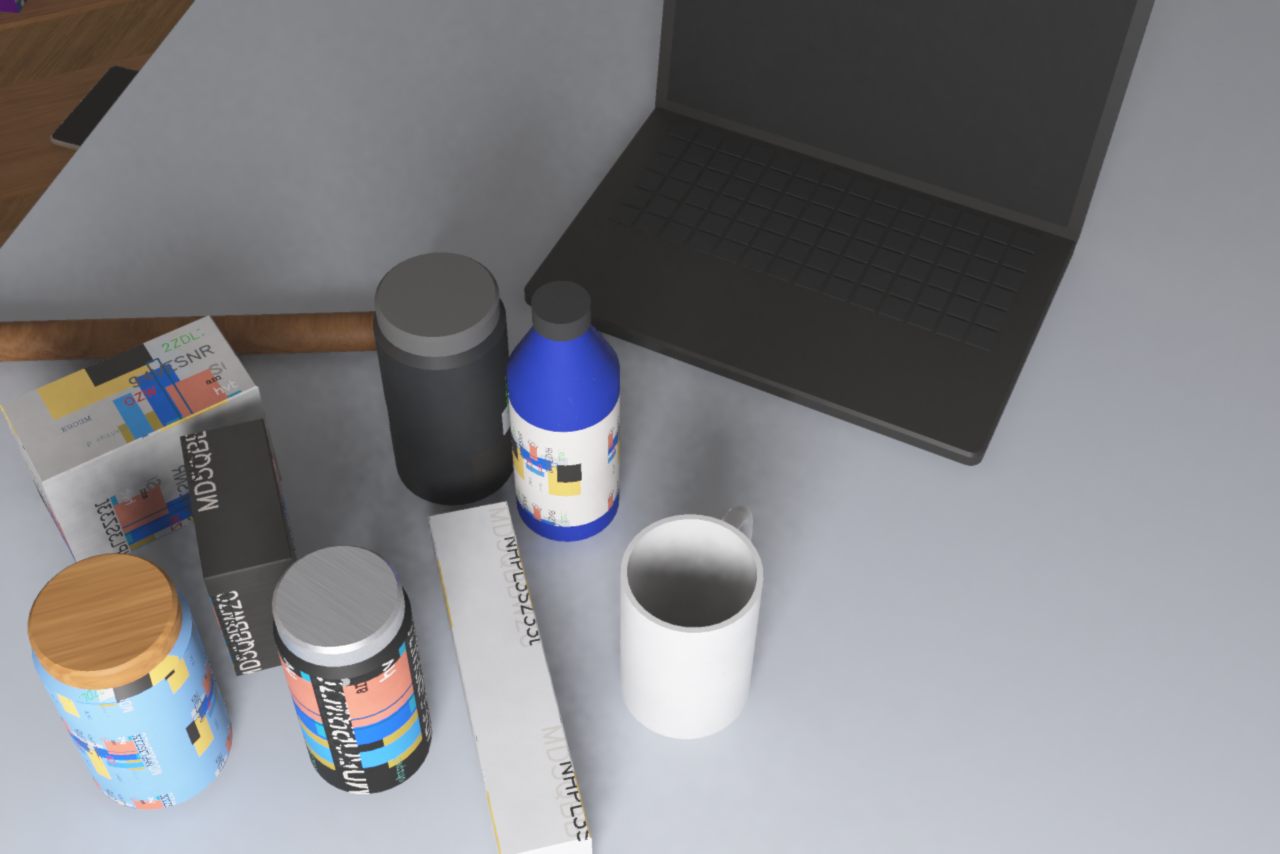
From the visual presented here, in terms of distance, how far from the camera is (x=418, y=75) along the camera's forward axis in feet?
3.931

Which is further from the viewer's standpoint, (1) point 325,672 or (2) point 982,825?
(2) point 982,825

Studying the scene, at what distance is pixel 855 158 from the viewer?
1.115 meters

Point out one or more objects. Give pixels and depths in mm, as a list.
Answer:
- mug (692, 593): 874 mm
- box (130, 436): 874 mm

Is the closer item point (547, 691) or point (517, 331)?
point (547, 691)

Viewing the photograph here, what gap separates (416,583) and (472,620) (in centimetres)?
7.1

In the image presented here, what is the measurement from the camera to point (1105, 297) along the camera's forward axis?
106.6 cm

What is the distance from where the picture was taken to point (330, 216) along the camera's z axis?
3.623 feet

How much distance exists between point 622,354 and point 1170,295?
0.359 m

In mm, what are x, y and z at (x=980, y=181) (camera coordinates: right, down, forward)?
(224, -162, 1084)

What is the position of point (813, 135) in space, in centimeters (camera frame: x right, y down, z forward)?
(11.8, -19.8, 111.8)

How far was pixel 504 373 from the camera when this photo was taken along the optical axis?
2.930ft

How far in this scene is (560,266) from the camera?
1.061m

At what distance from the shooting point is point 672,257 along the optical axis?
1067 millimetres

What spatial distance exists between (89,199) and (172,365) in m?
0.264

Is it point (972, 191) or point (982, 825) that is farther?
point (972, 191)

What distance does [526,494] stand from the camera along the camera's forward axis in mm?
920

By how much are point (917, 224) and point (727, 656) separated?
0.400 metres
